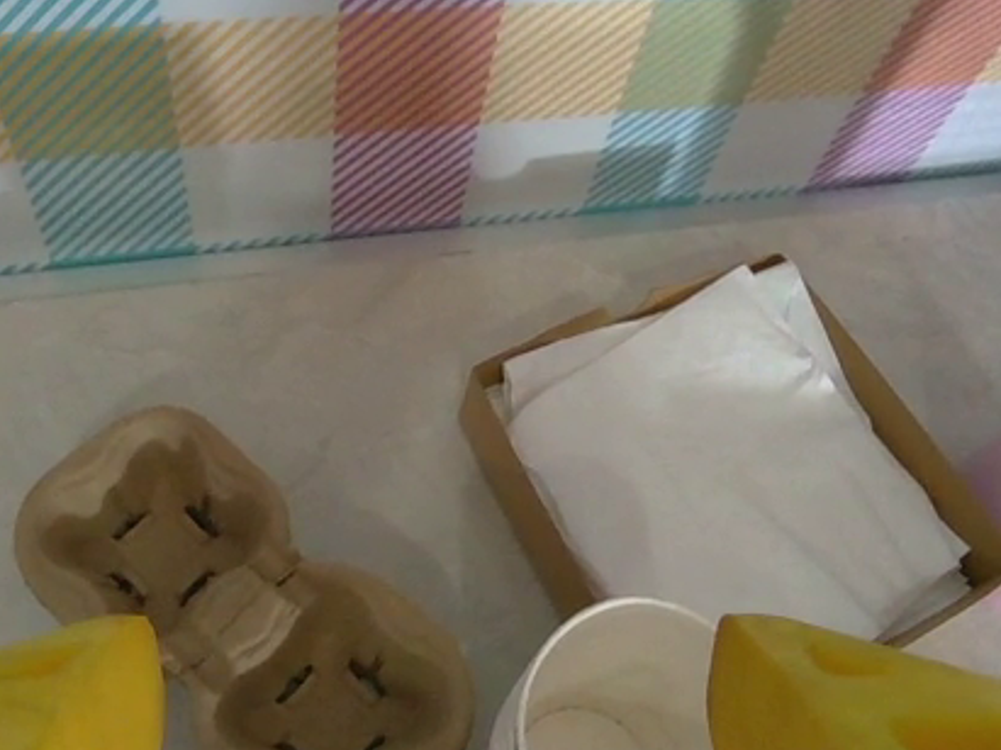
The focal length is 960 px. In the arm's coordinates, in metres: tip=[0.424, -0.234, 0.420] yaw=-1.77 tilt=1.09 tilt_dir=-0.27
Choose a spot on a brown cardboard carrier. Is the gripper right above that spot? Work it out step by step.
Brown cardboard carrier: at (330, 692)
Going straight down, the gripper lands: below the image
Error right in the image ≈ 0.005 m
Error up in the image ≈ 0.089 m
Image right, in the arm's axes = (cos(yaw), sin(yaw)) = (cos(-1.77), sin(-1.77)) = (-0.198, -0.980)
Image up, in the arm's axes = (-sin(yaw), cos(yaw)) = (0.980, -0.198)
Move = error right × image right + error up × image up = 0.005 × (-0.198, -0.980) + 0.089 × (0.980, -0.198) = (0.086, -0.023) m
Target = tip + move = (0.424, -0.234) + (0.086, -0.023) = (0.510, -0.257) m
Distance to move = √(0.086² + (-0.023)²) = 0.089 m
Lined up (within 0.02 m)? 0.089 ≥ 0.02, so no
